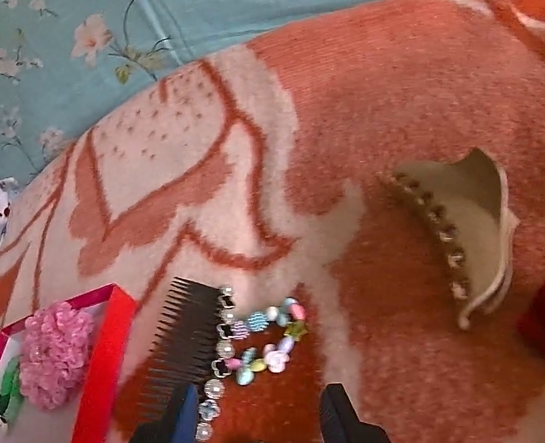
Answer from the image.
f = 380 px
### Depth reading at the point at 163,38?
16 inches

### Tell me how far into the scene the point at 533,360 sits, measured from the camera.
5 inches

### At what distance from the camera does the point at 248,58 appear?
14 inches

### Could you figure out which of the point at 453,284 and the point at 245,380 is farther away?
the point at 245,380

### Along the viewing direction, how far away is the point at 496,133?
8 inches

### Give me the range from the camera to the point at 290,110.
14 inches

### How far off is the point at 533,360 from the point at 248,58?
14 inches

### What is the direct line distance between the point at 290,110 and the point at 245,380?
10 inches

